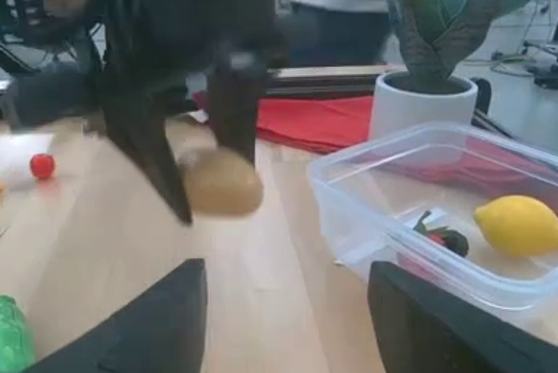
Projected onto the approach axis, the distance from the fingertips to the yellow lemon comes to 20.9 centimetres.
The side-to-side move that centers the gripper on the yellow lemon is 18.7 centimetres to the right.
